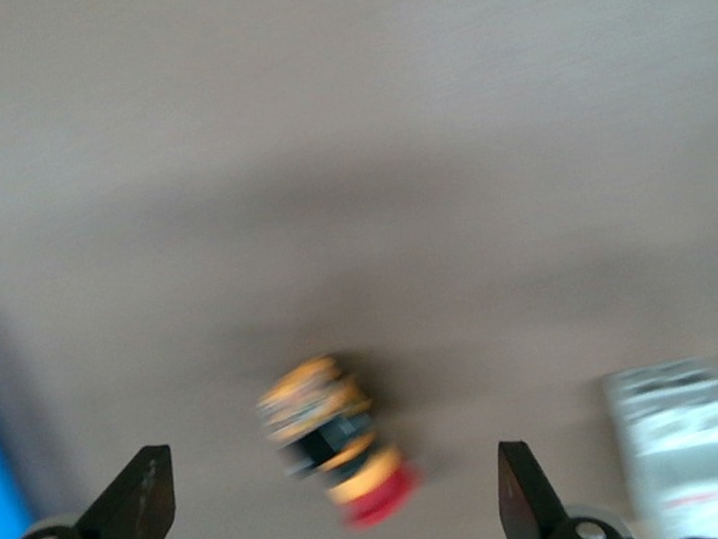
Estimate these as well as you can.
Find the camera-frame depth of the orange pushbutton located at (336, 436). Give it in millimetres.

About 252 millimetres.

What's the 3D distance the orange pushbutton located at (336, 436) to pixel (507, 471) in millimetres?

The distance is about 127 millimetres.

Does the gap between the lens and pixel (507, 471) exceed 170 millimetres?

nope

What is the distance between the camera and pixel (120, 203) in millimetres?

Roughly 271 millimetres.

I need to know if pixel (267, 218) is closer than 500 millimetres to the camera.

yep

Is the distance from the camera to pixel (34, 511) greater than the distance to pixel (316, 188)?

yep

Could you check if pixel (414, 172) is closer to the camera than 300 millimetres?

yep

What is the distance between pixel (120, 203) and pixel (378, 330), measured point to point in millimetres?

About 141 millimetres.

